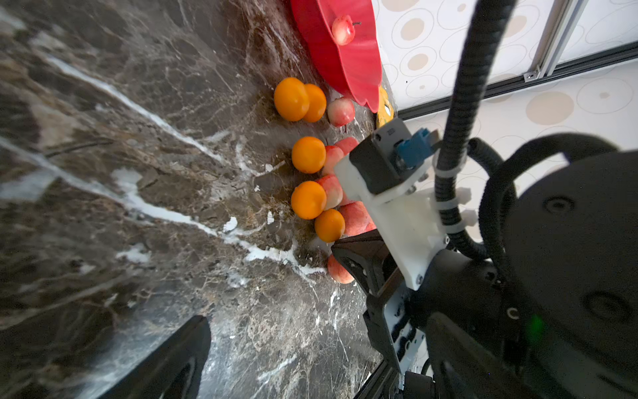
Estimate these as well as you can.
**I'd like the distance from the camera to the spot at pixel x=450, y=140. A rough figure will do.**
10 cm.

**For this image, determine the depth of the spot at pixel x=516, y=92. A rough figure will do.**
74 cm.

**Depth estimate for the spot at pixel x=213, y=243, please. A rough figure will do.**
14 cm.

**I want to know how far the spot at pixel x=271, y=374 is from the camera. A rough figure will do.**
17 cm.

